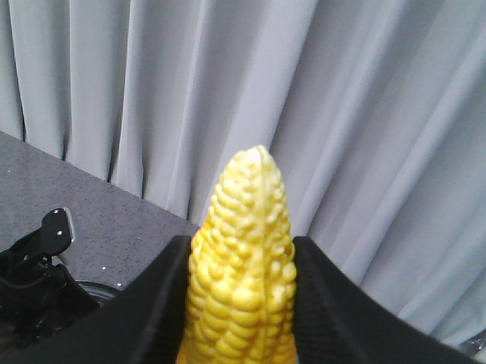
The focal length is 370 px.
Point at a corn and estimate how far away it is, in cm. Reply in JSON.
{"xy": [241, 268], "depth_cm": 9.9}
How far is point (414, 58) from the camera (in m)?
0.53
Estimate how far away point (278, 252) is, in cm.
10.1
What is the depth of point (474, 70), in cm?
48.8
